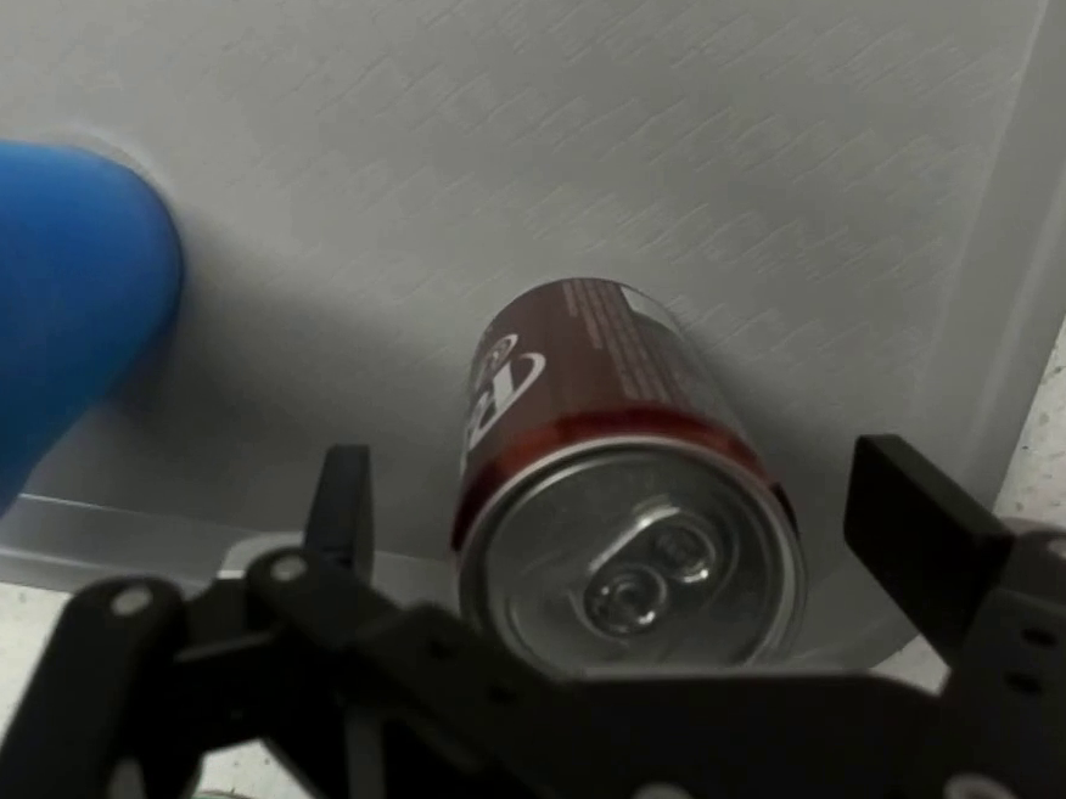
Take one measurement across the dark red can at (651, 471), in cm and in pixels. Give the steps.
Real span ≈ 4.7 cm
Edges: (462, 482), (763, 466)
Span in the image = √((763 − 462)² + (482 − 466)²) = 301 px
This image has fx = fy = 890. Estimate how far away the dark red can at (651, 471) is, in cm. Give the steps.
Distance = focal length × real span ÷ span in the image = 890 × 4.7 ÷ 301 = 13.9 cm
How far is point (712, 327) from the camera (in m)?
0.23
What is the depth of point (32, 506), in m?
0.26
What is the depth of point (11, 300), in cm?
14.0
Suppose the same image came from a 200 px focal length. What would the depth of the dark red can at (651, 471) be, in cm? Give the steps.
Distance = focal length × real span ÷ span in the image = 200 × 4.7 ÷ 301 = 3.1 cm
